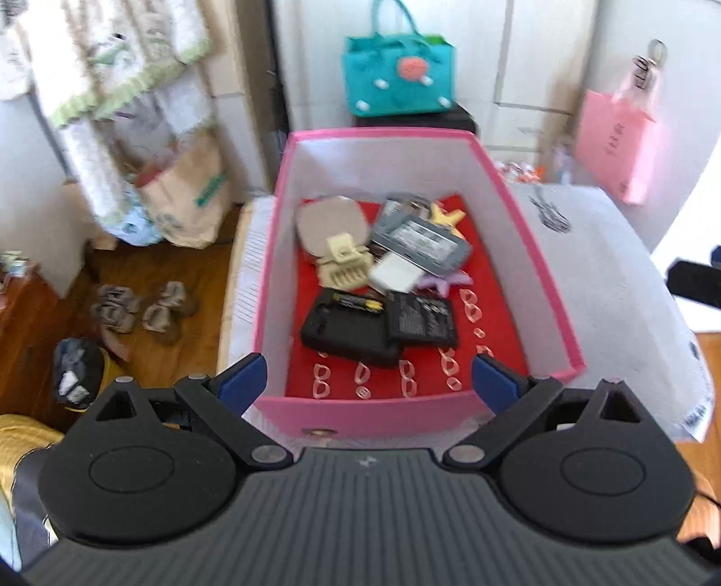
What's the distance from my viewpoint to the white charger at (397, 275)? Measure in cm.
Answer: about 31.5 centimeters
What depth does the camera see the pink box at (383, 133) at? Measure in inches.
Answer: about 13.7 inches
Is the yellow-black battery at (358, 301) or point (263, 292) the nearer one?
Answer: point (263, 292)
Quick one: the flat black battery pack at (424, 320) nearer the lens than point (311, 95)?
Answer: yep
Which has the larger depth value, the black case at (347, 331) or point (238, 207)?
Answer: point (238, 207)
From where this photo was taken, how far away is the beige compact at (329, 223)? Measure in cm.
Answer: about 35.0 centimeters
